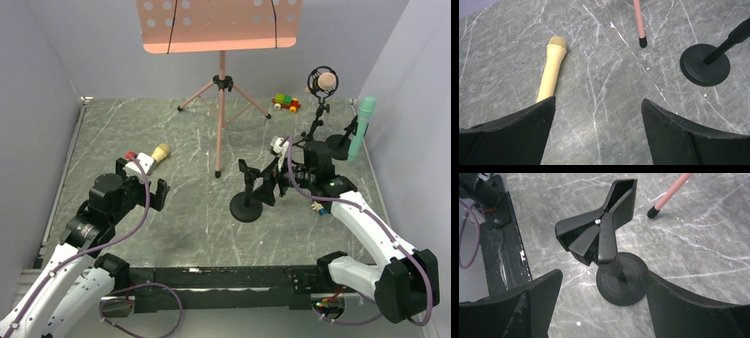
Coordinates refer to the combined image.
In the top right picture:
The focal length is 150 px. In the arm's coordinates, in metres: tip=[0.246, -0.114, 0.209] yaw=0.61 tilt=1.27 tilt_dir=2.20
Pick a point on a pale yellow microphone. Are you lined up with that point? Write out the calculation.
Pale yellow microphone: pixel (551, 70)
Where the gripper would land if it went straight down: (607, 124)
Gap right in the picture: about -0.132 m
Gap up in the picture: about 0.119 m
Picture right, in the arm's axes = (cos(yaw), sin(yaw)) = (cos(0.61), sin(0.61)) = (0.820, 0.573)
Picture up, in the arm's axes = (-sin(yaw), cos(yaw)) = (-0.573, 0.820)
Move = gap right * picture right + gap up * picture up = -0.132 * (0.820, 0.573) + 0.119 * (-0.573, 0.820) = (-0.176, 0.022) m
Goal = tip + move = (0.246, -0.114) + (-0.176, 0.022) = (0.070, -0.092) m
Length of the move = sqrt((-0.176)^2 + 0.022^2) = 0.177 m
Lined up (within 0.02 m)? 0.177 >= 0.02, so no
